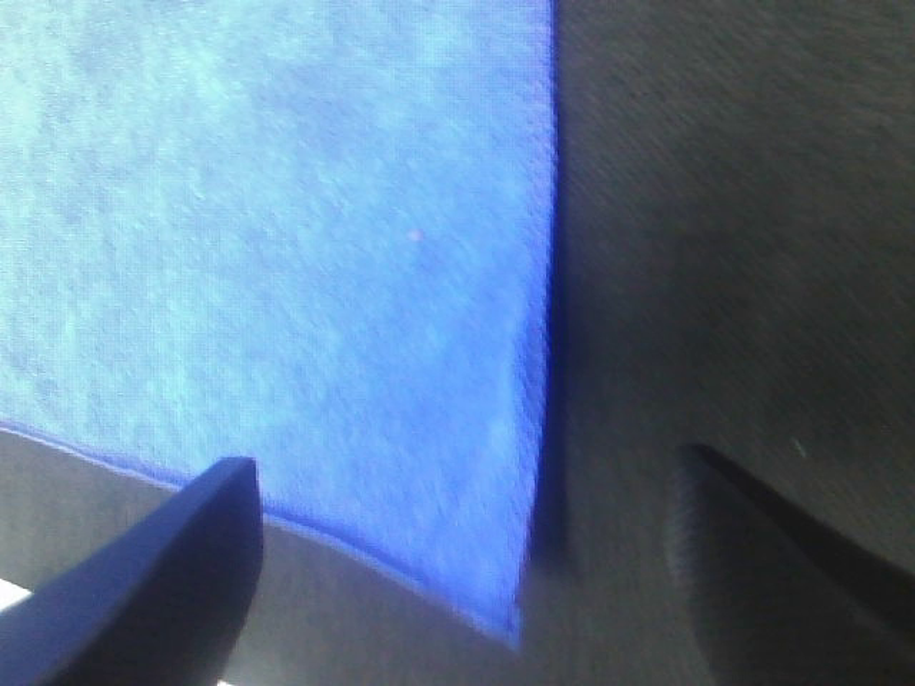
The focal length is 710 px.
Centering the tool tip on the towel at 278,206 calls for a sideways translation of 5 centimetres to the left.
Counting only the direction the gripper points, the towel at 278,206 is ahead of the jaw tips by 10 centimetres.
